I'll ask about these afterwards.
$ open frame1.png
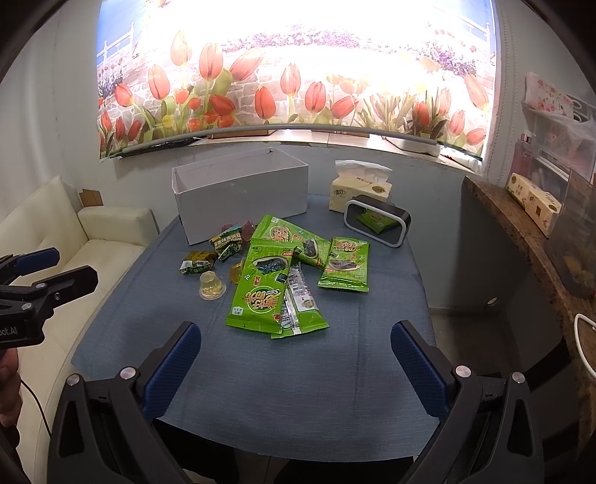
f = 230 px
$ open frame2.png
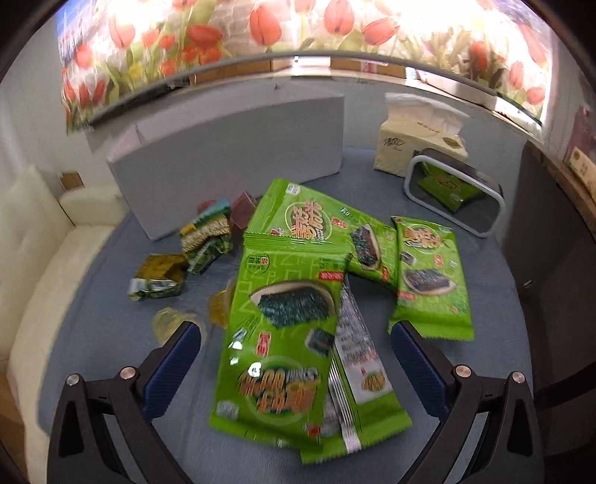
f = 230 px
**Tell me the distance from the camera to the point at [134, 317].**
~7.4 inches.

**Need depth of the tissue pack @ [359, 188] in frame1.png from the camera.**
~19.0 inches.

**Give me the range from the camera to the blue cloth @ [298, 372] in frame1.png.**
~10.1 inches.

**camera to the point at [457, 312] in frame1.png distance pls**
~37.5 inches.

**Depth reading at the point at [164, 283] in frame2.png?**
~7.4 inches.

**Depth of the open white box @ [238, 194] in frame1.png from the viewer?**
~17.1 inches.

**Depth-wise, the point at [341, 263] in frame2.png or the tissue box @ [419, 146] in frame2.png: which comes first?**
The point at [341, 263] in frame2.png.

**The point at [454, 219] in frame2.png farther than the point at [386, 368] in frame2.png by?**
~3.5 inches.

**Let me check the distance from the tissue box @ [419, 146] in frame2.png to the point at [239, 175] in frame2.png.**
~9.6 inches.

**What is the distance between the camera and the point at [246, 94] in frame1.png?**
~20.7 inches.

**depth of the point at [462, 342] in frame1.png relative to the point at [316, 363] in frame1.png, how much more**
~23.6 inches.

